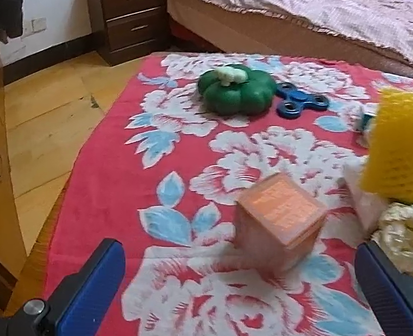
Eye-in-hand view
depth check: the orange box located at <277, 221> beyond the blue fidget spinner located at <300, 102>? Nope.
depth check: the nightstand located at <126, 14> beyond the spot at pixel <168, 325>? Yep.
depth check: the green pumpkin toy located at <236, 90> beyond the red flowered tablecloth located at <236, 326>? Yep.
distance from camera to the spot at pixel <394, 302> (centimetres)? 7.1 cm.
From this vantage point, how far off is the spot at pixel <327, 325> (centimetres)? 17.3 cm.
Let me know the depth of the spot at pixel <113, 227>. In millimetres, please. 237 mm.
